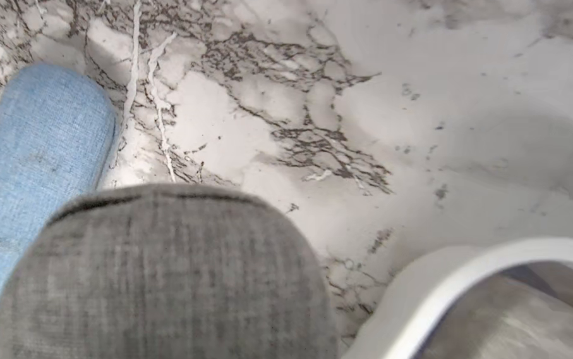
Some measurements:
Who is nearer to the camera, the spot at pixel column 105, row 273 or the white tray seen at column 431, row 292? spot at pixel column 105, row 273
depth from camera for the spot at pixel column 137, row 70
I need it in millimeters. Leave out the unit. 241
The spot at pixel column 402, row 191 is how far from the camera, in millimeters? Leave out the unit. 265
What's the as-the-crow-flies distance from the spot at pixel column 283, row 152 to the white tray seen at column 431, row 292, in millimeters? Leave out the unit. 105
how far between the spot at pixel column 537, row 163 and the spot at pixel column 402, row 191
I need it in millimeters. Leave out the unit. 71
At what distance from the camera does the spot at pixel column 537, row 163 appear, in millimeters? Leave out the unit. 277
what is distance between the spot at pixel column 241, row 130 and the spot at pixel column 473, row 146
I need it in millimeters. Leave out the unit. 126
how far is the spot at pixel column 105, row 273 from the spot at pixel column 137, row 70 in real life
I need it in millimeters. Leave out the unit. 204
